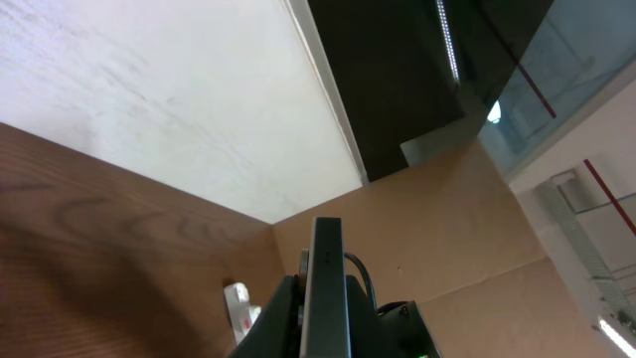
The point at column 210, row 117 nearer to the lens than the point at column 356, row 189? yes
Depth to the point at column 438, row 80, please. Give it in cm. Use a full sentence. From the viewpoint of this photo, the point at column 438, row 80 is 77 cm away.
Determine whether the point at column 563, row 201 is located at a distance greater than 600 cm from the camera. no
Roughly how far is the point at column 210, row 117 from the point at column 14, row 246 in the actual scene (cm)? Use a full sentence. The segment joining the point at column 210, row 117 and the point at column 14, row 246 has a length of 28 cm.
